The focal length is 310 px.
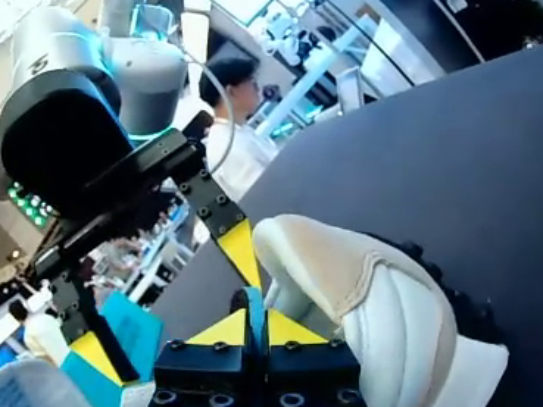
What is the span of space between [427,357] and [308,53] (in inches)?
96.36

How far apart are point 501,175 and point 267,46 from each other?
2647mm

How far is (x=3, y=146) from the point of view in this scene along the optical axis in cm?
10.9

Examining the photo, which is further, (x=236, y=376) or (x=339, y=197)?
(x=339, y=197)

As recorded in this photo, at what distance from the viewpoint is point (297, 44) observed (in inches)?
85.90

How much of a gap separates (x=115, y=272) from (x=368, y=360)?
12.733 ft

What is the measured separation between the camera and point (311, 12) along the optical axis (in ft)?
9.952

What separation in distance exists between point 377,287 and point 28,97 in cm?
17.2

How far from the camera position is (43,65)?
0.178 meters

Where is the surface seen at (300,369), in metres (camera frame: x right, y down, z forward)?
(0.008, 0.044, 0.074)

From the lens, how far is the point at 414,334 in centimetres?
8.6

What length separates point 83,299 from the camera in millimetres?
154

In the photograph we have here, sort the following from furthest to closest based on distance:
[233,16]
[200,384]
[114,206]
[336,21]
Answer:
1. [336,21]
2. [233,16]
3. [114,206]
4. [200,384]

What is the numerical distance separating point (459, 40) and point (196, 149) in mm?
1959

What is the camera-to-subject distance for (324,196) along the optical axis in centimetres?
44.3

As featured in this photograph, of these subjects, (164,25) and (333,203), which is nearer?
(333,203)

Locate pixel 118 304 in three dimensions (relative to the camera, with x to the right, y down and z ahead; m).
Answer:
(-0.329, 0.224, 0.593)

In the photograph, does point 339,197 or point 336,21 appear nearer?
point 339,197

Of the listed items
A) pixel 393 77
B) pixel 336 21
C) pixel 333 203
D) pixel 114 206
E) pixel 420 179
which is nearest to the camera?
pixel 114 206

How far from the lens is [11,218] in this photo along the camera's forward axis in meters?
5.158

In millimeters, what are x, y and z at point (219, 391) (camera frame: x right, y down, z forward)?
(-13, 49, 69)

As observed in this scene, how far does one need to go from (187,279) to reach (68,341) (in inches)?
27.02

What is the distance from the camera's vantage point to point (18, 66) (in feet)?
0.612
